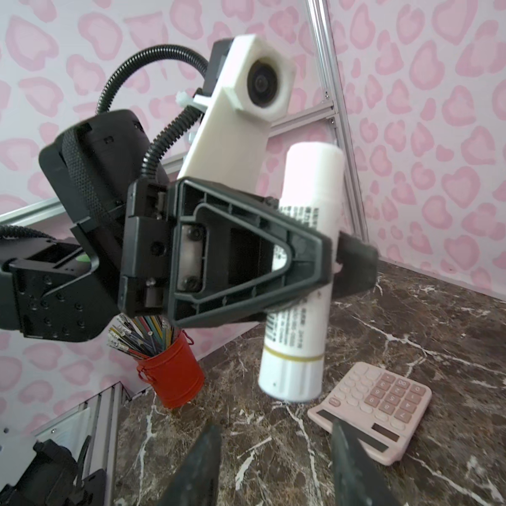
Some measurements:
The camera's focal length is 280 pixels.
> If this image were projected onto a see-through screen, is the pink calculator on the left or right for viewers behind the screen?
Left.
> Which way should the camera turn, right or left, for the pink calculator to still be visible after whatever is at the centre of the current view has left the frame?
Right.
